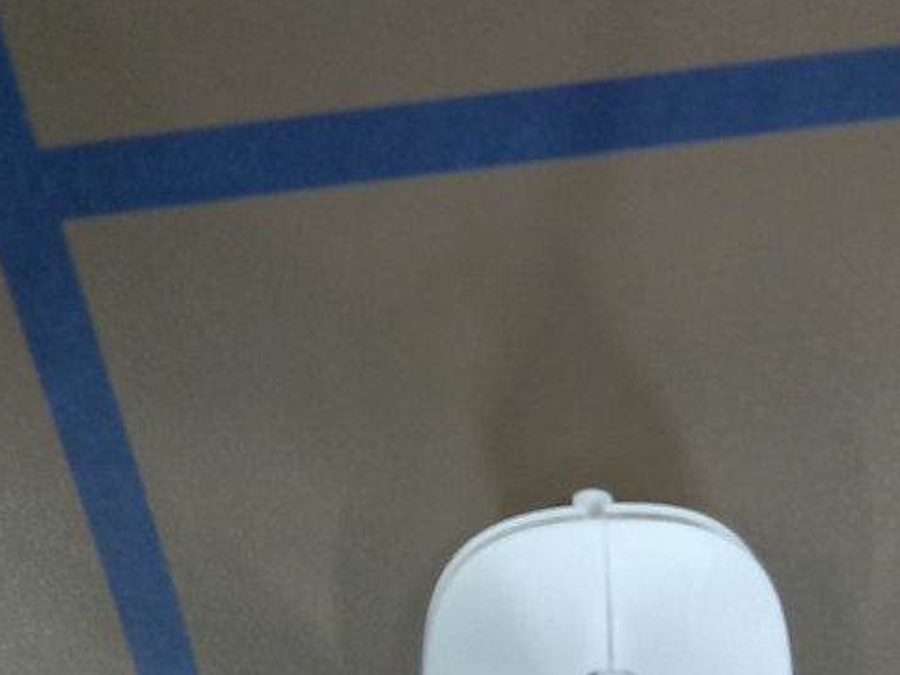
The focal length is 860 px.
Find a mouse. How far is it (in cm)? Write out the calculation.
Pixel: (608, 657)
Edge pixels: (423, 642), (789, 642)
Size in pixels = 789 - 423 = 366 px
Actual size ~ 5.4 cm
Distance = focal length * actual size / size in pixels = 860 * 5.4 / 366 = 12.7 cm
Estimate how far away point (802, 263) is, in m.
0.133
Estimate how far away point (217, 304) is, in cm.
12.7
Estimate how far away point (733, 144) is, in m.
0.125
